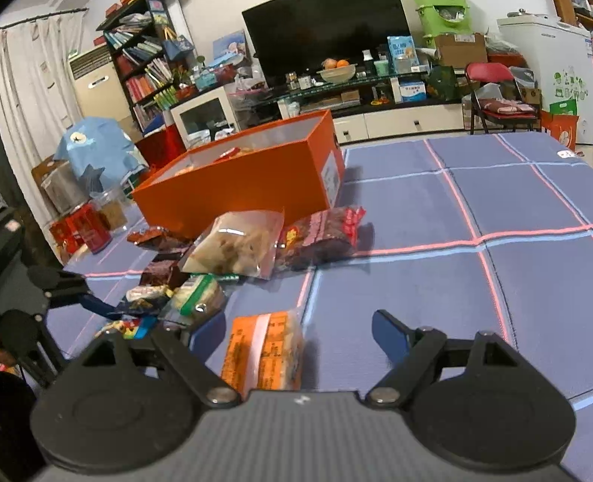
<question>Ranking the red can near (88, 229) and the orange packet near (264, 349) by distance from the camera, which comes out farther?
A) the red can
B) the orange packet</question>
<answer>A) the red can</answer>
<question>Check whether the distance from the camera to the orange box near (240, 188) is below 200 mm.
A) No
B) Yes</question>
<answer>A) No</answer>
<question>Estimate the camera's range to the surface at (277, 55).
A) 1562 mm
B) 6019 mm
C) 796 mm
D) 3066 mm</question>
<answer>A) 1562 mm</answer>
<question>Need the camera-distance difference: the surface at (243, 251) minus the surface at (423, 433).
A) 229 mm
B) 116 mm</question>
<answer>A) 229 mm</answer>
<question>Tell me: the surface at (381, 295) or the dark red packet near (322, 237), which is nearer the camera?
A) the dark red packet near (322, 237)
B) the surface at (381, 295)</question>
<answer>B) the surface at (381, 295)</answer>
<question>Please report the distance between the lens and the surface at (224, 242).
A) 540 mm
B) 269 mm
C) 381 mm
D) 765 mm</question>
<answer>B) 269 mm</answer>
